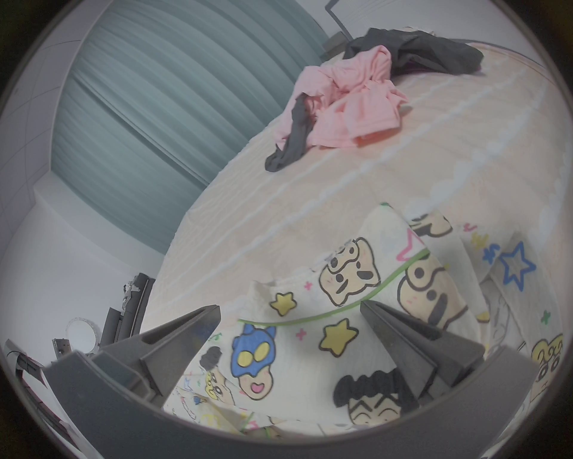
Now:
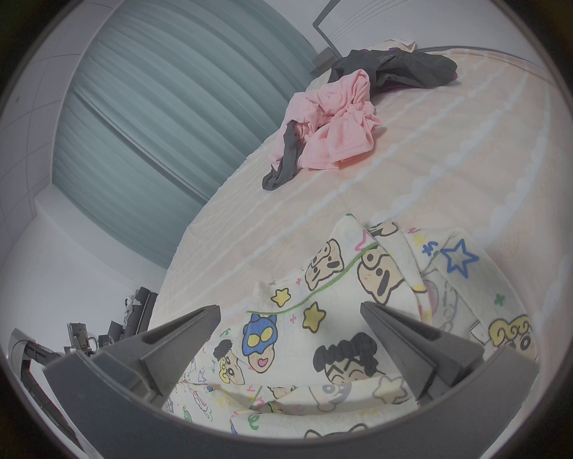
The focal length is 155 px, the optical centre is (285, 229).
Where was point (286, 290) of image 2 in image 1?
[290, 294]
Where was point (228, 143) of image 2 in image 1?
[231, 126]
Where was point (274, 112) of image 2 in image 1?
[280, 95]
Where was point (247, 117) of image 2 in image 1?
[252, 99]
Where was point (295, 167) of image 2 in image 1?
[304, 145]
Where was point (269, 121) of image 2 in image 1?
[275, 104]
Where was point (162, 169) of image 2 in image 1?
[162, 152]
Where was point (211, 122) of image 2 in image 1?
[213, 103]
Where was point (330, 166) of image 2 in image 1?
[347, 144]
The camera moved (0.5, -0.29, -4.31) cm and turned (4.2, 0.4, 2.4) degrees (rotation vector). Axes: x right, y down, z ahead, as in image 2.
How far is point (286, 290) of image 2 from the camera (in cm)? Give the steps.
In image 1: (290, 294)
Lens distortion: small
With the camera's turn undone = (290, 294) rotated by (-4.2, -0.4, -2.4) degrees = (292, 308)
Shift in y = 308 - 290 = 18 px
Pixels from centre = 308 - 229 = 79 px
Depth = (focal length * move down - pixels from centre * move ahead) / shift = (155 * (-0.29) - 79 * (-4.31)) / 18 = (-44.95 - (-340.49)) / 18 = 295.54 / 18 = 16.4 cm
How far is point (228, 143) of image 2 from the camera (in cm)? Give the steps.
In image 1: (231, 126)
Lens distortion: too large to triangulate
Depth: about 124.7 cm
